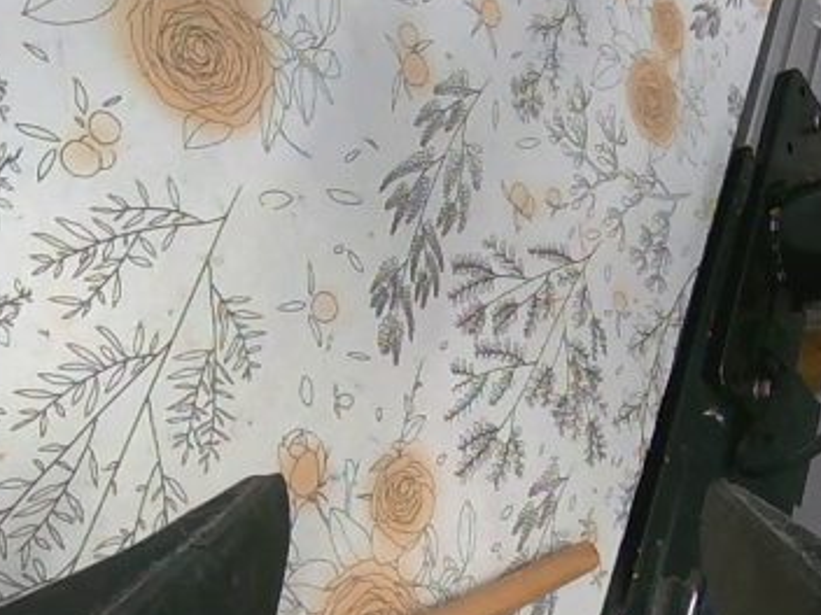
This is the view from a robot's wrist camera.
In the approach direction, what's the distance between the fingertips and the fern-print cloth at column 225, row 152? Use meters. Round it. 0.13 meters.
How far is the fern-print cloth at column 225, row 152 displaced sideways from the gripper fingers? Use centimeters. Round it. 7 centimeters to the left.
